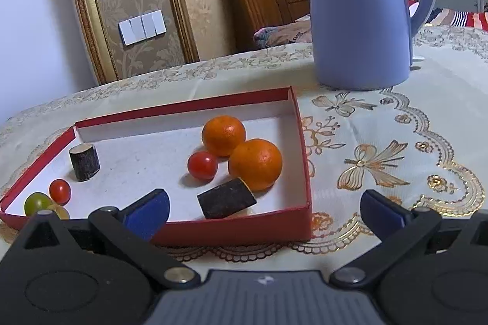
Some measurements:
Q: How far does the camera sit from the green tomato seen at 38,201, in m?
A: approx. 0.211 metres
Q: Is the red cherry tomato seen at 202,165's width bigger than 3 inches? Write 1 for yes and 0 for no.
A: 0
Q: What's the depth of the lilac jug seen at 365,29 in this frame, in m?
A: approx. 0.344 metres
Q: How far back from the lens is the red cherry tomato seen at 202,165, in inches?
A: approx. 9.6 inches
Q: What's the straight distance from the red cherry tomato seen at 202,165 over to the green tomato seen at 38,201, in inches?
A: approx. 6.9 inches
